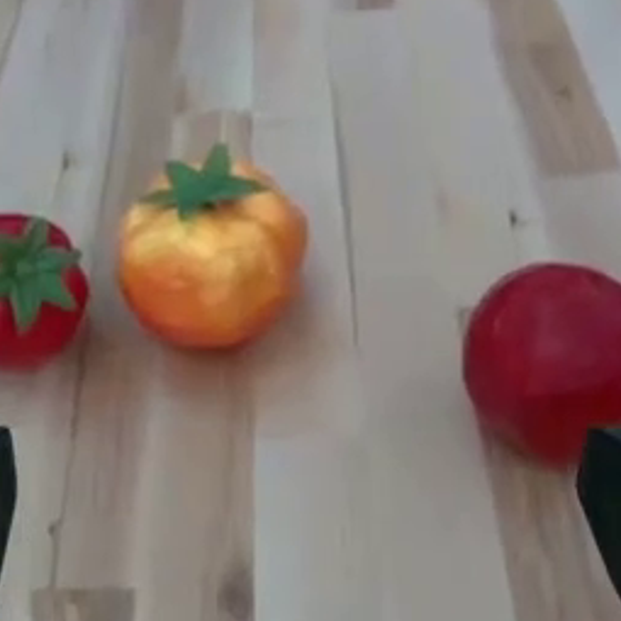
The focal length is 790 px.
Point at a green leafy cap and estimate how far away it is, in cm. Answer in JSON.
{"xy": [25, 281], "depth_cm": 30.8}
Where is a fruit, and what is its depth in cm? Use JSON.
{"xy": [213, 232], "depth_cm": 29.8}
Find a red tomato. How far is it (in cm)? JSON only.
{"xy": [561, 332], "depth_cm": 25.8}
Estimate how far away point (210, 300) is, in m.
0.302
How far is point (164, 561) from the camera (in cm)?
28.8
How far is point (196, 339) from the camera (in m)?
0.316
